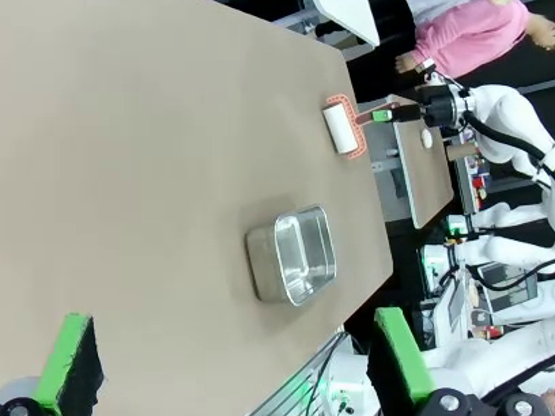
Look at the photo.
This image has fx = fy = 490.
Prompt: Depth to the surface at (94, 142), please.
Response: 47.7 centimeters.

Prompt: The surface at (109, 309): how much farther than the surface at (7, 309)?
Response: 9.8 centimeters.

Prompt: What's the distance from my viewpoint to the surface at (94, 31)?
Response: 49.6 centimeters.

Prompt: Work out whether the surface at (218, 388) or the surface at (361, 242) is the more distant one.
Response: The surface at (361, 242).

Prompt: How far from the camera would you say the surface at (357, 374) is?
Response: 112.8 centimeters.

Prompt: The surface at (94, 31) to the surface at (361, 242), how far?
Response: 75.8 centimeters.

